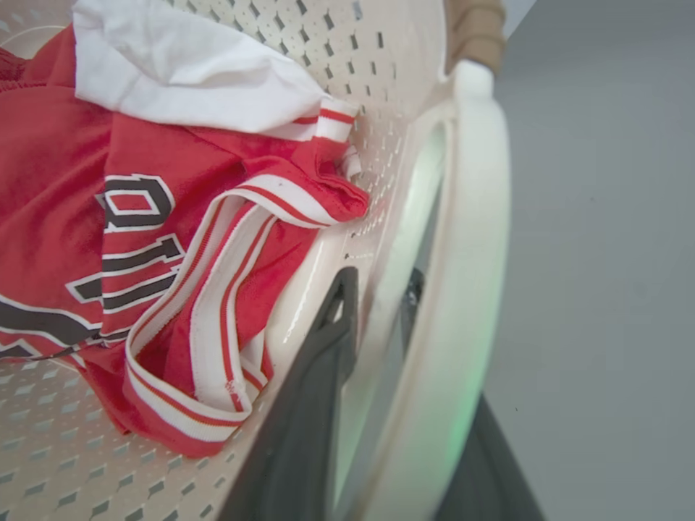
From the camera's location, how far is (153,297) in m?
0.200

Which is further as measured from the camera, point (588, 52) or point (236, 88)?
point (588, 52)

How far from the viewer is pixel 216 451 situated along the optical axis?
185 millimetres

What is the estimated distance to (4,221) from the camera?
0.177 meters

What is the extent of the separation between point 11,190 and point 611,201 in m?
0.501

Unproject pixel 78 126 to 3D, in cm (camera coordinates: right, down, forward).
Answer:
(-14.7, -7.3, 20.0)

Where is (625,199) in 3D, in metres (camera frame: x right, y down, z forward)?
(0.313, -0.069, 0.376)

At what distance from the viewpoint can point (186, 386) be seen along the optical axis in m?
0.195

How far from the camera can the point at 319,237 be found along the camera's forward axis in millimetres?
223

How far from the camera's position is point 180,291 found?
20.0 centimetres

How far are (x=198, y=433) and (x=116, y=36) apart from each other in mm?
219

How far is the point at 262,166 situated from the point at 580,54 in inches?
16.39

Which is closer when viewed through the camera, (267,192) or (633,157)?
(267,192)

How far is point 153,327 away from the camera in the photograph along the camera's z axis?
198 millimetres

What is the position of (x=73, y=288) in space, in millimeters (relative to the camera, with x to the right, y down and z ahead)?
(-141, 14, 191)

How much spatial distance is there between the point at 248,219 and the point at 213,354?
7.5 centimetres

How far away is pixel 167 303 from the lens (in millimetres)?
198

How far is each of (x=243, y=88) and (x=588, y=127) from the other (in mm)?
386

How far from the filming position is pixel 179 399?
18.2 cm

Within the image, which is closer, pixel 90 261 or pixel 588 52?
pixel 90 261

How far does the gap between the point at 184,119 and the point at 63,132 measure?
0.201 feet
